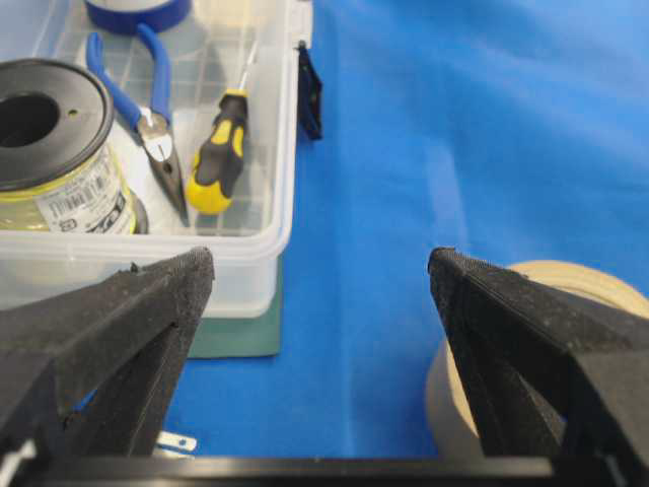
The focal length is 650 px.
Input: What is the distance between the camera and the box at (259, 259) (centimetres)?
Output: 28.1
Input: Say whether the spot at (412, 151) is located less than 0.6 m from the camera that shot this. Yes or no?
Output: Yes
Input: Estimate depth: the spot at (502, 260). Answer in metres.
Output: 0.384
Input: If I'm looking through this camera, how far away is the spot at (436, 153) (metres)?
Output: 0.427
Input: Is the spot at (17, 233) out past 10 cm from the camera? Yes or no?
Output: Yes
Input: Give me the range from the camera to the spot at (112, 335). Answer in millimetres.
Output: 107
